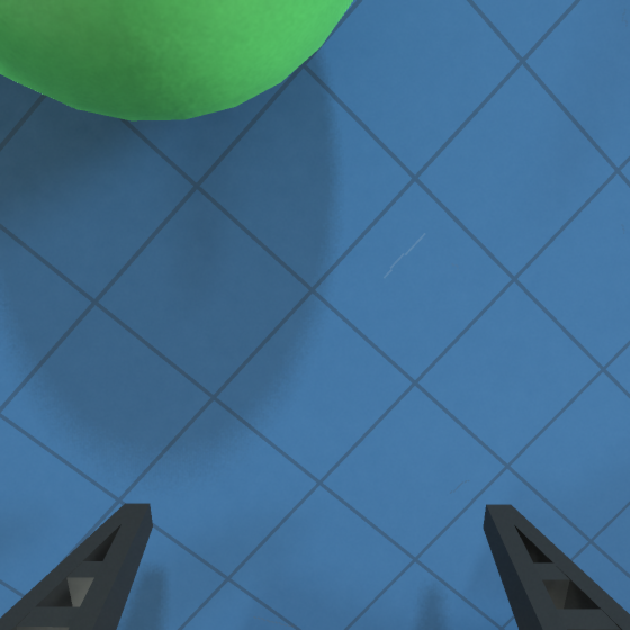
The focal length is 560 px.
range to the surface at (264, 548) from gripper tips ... 1.3in
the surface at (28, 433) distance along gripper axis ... 0.7in
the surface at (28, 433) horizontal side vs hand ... left
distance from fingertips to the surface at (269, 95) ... 3.1in
